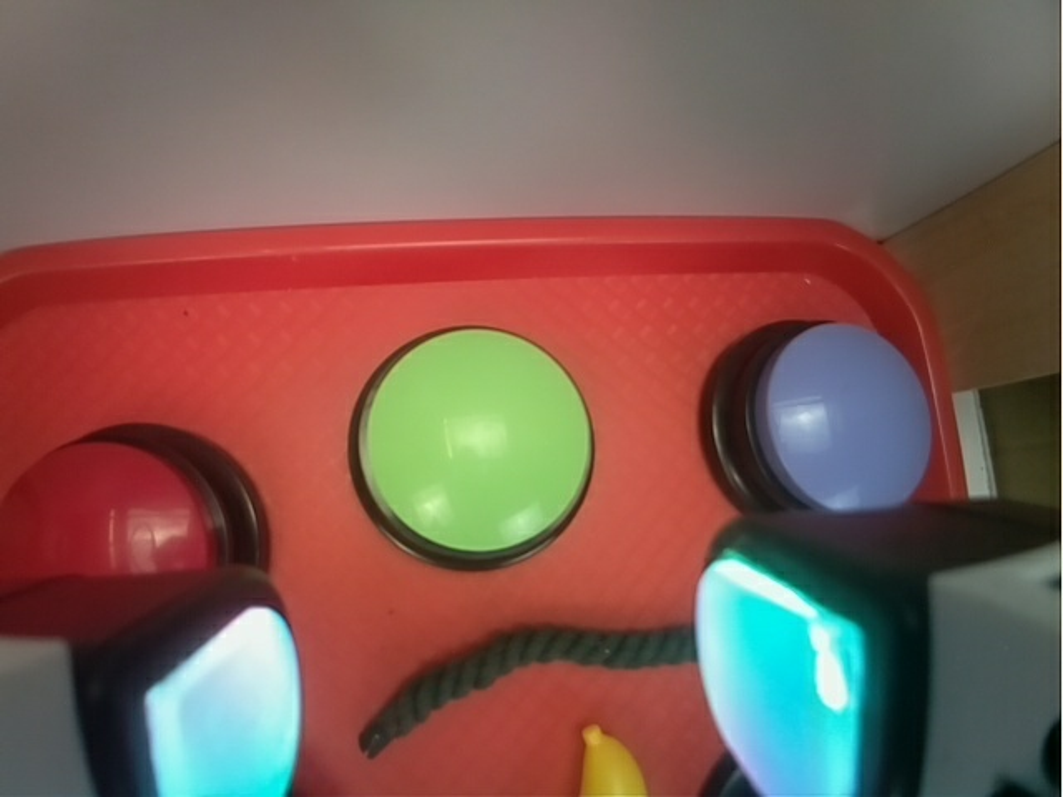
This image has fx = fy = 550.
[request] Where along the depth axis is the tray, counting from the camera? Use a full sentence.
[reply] The distance between the lens and the tray is 20.1 cm.
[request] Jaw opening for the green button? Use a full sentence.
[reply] Measured across, the green button comes to 7.5 cm.
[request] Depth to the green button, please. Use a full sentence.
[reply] The camera sees the green button at a depth of 17.2 cm.
